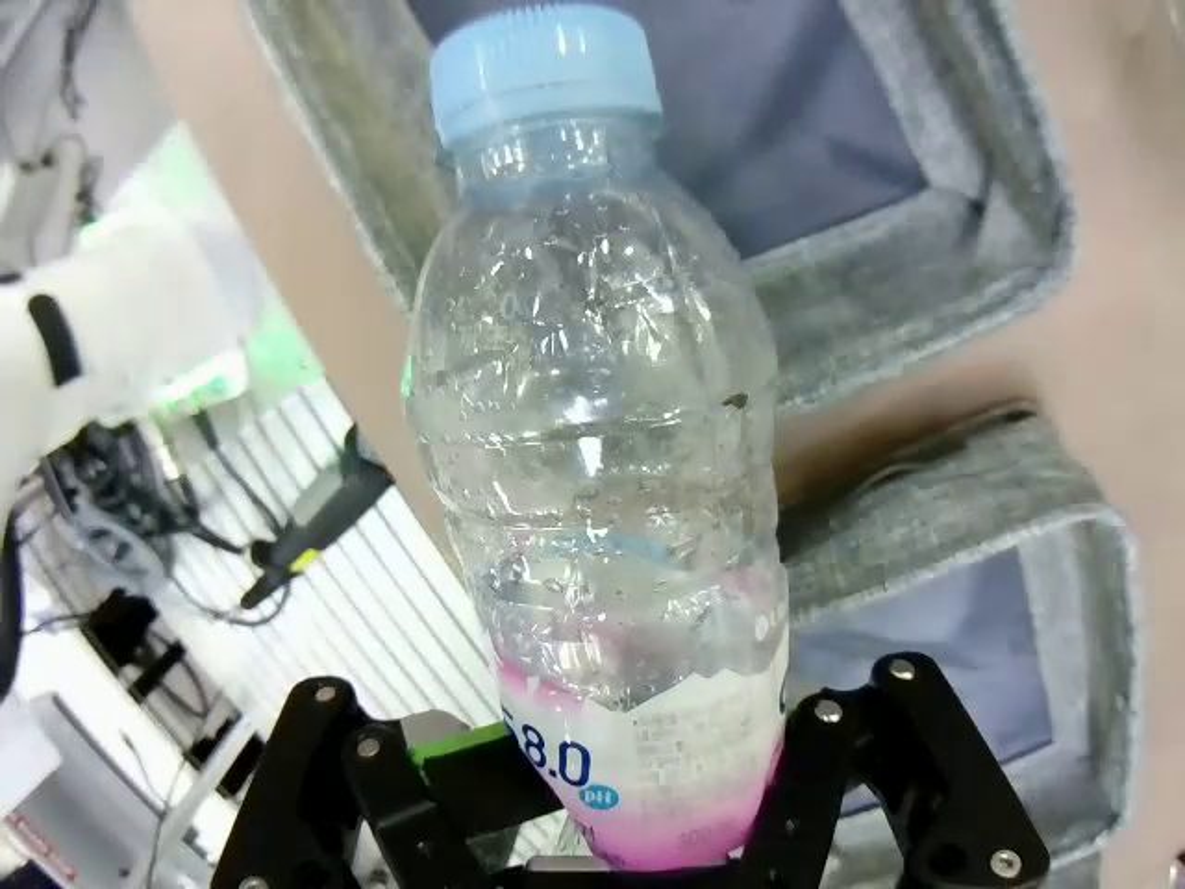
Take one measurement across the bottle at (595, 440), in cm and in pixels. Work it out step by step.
Actual size ≈ 4.9 cm
Opposite edges: (437, 491), (772, 385)
Size in pixels = √((772 - 437)² + (491 - 385)²) = 351 px
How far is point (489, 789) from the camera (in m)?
0.104
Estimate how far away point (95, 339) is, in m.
0.331
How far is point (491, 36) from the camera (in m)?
0.079
